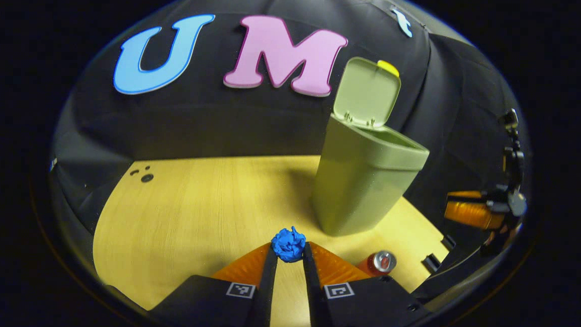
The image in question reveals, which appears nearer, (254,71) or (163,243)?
(163,243)

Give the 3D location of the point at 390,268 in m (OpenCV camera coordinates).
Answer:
(0.170, 0.194, 0.172)

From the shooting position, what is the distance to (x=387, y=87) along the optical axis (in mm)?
346

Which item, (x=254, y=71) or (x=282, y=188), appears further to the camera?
(x=282, y=188)

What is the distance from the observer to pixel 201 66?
310 millimetres

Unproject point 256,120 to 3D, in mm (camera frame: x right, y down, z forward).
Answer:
(-109, -159, 504)

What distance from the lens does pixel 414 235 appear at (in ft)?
1.154

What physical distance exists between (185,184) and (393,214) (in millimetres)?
697

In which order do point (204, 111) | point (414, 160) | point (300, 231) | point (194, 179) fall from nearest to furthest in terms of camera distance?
1. point (414, 160)
2. point (300, 231)
3. point (204, 111)
4. point (194, 179)

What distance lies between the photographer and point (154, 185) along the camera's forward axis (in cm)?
38.8

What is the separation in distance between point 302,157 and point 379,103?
1.384 ft

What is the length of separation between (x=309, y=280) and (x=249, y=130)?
20.37 inches

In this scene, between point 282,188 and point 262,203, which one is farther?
point 282,188

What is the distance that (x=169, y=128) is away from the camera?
0.402 meters

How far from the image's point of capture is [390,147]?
0.209 m

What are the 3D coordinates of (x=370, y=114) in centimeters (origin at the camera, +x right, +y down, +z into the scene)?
(22.5, -15.8, 39.4)

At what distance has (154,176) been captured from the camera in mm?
424

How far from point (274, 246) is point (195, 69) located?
19.07 inches

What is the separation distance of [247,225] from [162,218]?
0.232 m

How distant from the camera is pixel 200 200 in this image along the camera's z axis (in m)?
0.385

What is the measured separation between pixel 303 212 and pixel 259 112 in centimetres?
36.7

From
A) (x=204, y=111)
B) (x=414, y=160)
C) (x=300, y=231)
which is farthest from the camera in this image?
(x=204, y=111)

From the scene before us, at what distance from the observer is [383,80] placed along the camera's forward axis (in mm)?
332
